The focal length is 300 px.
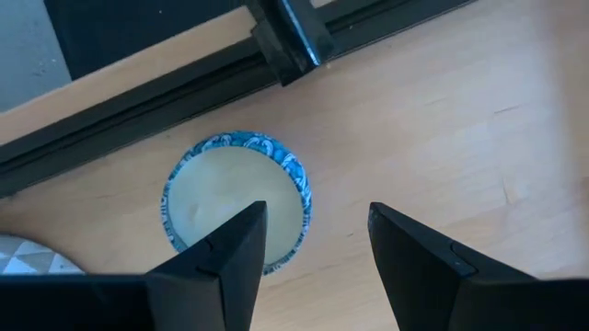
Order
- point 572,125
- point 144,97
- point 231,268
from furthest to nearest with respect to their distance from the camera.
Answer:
point 572,125 > point 144,97 > point 231,268

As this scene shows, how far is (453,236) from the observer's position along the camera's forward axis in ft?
0.520

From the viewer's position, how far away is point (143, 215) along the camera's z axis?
0.158m

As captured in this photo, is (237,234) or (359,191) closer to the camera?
(237,234)

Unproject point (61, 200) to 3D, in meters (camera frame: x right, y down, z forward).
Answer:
(-0.123, 0.019, 0.157)

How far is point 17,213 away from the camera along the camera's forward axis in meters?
0.158

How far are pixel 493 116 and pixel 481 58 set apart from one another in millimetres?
28

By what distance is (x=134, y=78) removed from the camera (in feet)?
0.464

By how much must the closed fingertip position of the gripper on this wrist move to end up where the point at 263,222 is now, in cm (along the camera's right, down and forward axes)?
(-2.0, 0.0, -1.5)

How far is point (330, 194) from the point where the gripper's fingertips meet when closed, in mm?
46

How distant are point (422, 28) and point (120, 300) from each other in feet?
0.495

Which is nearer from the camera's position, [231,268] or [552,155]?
[231,268]

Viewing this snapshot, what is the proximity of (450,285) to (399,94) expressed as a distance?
10.2 centimetres

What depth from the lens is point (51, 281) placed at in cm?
3.4

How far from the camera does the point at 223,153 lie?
0.117 meters

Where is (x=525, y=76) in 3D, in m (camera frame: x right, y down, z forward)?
(0.110, -0.042, 0.140)

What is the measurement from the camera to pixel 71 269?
0.516ft

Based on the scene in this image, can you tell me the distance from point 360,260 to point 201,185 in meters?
0.095

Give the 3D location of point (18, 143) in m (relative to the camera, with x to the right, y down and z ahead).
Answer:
(-0.119, -0.009, 0.129)

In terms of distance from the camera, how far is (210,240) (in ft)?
0.242

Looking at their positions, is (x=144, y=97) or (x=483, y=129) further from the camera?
(x=483, y=129)

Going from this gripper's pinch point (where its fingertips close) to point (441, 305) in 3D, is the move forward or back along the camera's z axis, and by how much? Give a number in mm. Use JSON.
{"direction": "back", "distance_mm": 45}

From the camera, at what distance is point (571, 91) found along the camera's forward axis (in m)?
0.141

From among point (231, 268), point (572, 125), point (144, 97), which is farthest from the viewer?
point (572, 125)

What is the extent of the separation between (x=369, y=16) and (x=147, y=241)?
0.155m

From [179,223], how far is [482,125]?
0.148 meters

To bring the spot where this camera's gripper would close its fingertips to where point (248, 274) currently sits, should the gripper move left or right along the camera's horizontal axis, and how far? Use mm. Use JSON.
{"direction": "left", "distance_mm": 22}
